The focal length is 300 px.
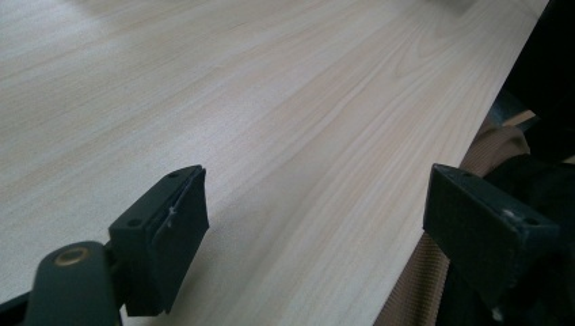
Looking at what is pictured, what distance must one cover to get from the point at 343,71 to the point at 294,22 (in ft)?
0.159

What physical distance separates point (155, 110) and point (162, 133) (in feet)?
0.044

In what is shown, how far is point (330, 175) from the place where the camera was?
0.160 metres

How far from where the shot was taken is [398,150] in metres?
0.184

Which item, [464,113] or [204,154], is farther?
[464,113]

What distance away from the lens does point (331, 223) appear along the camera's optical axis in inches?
5.84

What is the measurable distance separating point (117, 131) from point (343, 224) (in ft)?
0.383

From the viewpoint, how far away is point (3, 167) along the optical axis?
0.370 feet

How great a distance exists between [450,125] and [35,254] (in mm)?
241

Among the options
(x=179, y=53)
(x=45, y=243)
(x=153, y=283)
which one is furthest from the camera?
(x=179, y=53)

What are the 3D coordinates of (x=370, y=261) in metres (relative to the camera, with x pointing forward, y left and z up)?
(0.146, -0.041, -0.049)

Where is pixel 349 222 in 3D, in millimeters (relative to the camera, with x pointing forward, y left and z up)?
(152, -32, -30)

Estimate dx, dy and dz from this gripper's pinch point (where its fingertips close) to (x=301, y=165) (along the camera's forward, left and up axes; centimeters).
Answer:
(4.3, 0.2, 0.7)

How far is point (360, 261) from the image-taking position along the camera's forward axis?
0.145 meters

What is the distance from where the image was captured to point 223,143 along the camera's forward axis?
5.80 inches

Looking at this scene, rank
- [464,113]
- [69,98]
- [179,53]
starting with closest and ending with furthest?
[69,98]
[179,53]
[464,113]

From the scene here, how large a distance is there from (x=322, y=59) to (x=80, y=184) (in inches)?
6.05

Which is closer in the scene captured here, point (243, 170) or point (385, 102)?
point (243, 170)

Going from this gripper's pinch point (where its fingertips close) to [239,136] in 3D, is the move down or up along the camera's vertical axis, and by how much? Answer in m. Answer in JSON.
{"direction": "up", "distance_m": 0.021}

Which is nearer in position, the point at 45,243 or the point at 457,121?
the point at 45,243

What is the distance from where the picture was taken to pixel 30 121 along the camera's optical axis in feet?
0.403

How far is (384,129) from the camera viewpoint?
0.616 ft

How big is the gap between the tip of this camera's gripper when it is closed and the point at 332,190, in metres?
0.046

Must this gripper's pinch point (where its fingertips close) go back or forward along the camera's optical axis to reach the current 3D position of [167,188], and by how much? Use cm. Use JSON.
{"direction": "back", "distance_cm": 3.4}

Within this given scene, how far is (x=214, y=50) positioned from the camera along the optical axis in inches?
6.71

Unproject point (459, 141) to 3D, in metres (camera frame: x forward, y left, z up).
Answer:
(0.206, -0.121, 0.015)

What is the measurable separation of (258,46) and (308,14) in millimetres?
57
